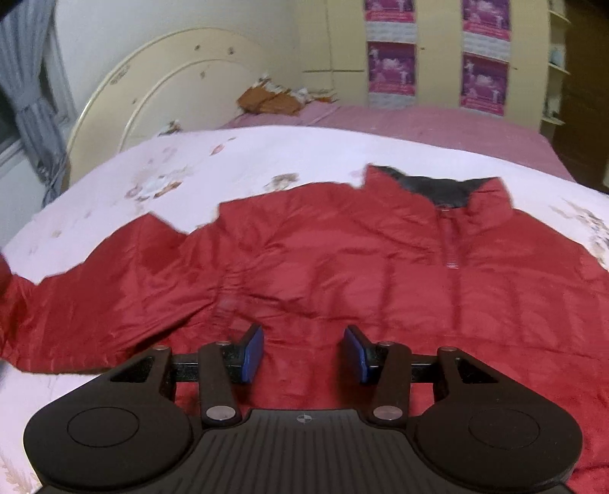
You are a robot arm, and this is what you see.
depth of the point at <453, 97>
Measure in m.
1.669 m
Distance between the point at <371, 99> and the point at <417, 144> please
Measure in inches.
74.6 in
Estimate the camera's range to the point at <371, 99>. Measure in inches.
76.7 in
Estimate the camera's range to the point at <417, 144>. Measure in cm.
43.7 cm
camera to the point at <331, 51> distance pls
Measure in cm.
176.3 cm
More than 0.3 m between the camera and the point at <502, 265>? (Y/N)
N
